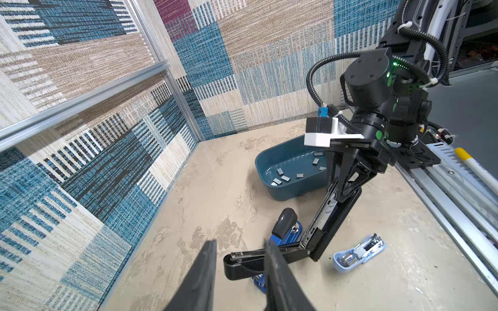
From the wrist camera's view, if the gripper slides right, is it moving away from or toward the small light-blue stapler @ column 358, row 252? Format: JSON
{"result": "toward"}
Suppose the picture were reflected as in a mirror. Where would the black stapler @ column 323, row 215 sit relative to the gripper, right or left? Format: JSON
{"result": "left"}
